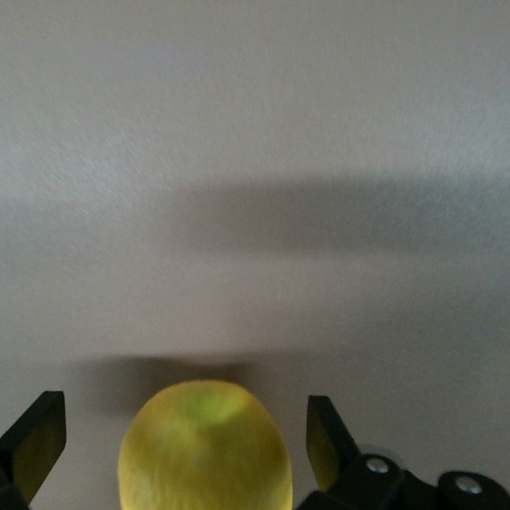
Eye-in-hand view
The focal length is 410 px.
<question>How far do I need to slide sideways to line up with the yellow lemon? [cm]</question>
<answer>0.7 centimetres right.</answer>
